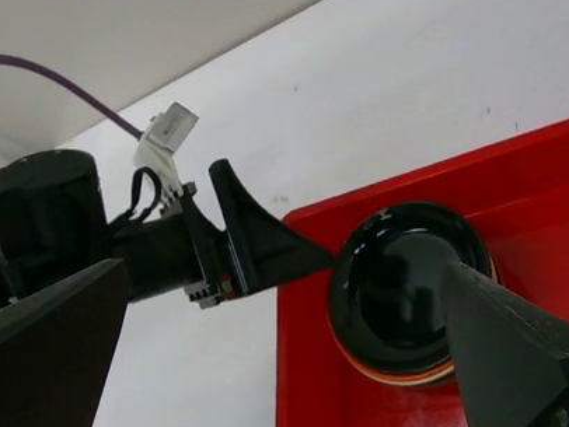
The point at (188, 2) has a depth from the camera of 0.797 metres.
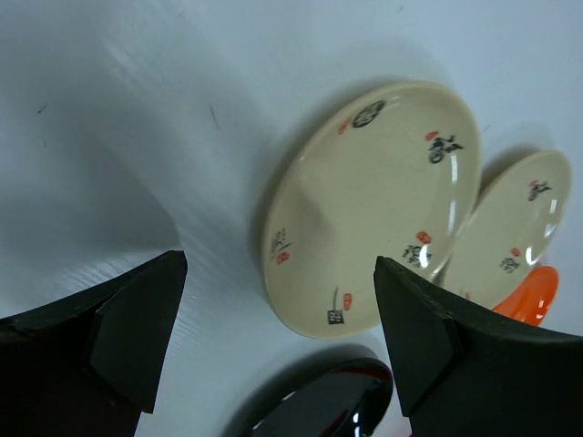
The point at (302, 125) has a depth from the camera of 0.160 metres.
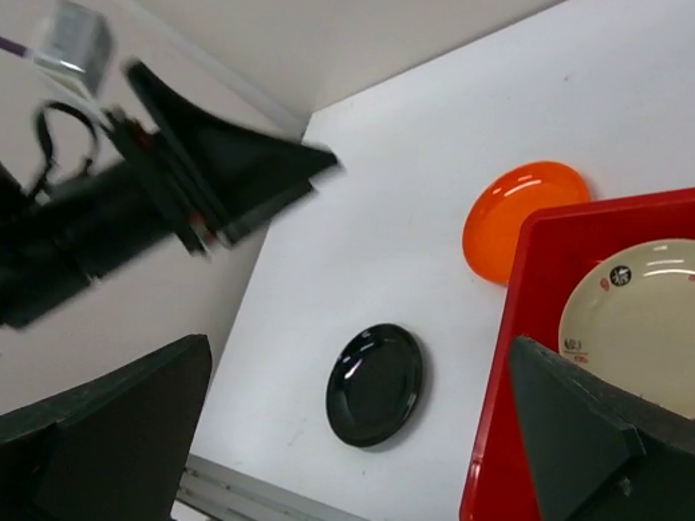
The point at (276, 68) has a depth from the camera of 1.018 metres.
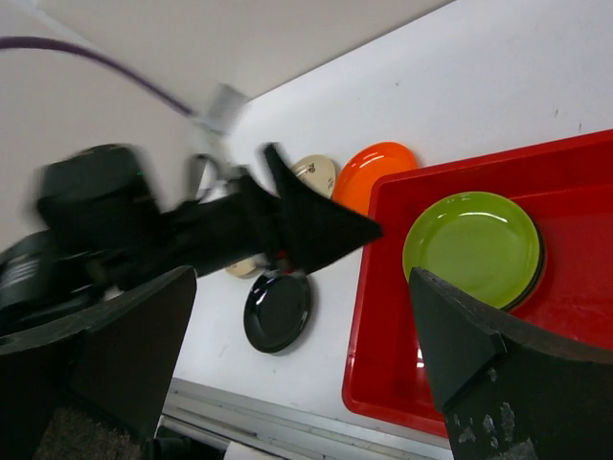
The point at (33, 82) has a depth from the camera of 0.790 metres.
